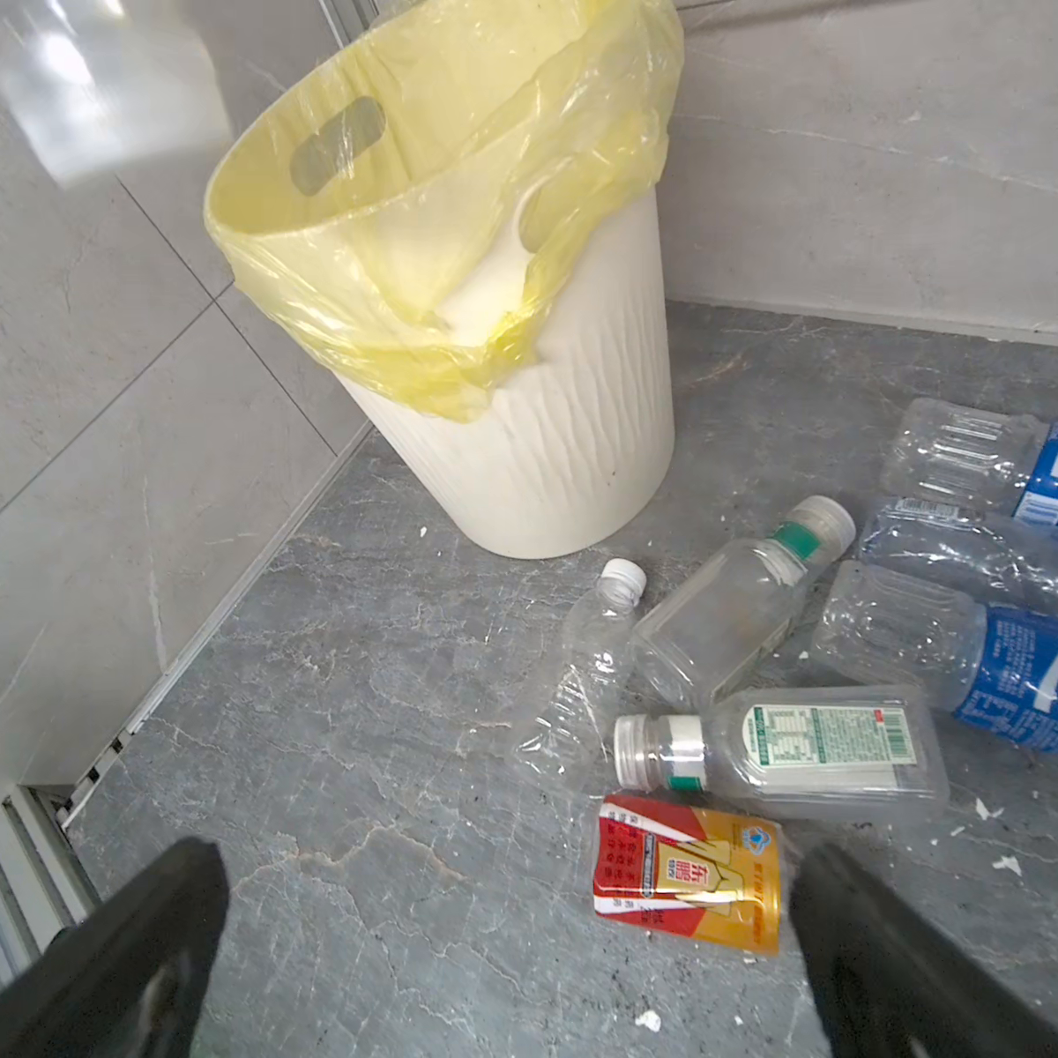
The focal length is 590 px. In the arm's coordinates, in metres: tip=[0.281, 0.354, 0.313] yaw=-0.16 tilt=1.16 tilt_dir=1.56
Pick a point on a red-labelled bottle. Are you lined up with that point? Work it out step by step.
Red-labelled bottle: pixel (689, 880)
Where the gripper would land if lowered vertically: (685, 975)
Gap right in the picture: about 0.013 m
Gap up in the picture: about 0.033 m
Picture right, in the arm's axes = (cos(yaw), sin(yaw)) = (cos(-0.16), sin(-0.16)) = (0.987, -0.159)
Picture up, in the arm's axes = (-sin(yaw), cos(yaw)) = (0.159, 0.987)
Move = gap right * picture right + gap up * picture up = 0.013 * (0.987, -0.159) + 0.033 * (0.159, 0.987) = (0.018, 0.031) m
Target = tip + move = (0.281, 0.354) + (0.018, 0.031) = (0.299, 0.385) m
Distance to move = sqrt(0.018^2 + 0.031^2) = 0.036 m
Lined up (within 0.02 m)? 0.036 >= 0.02, so no
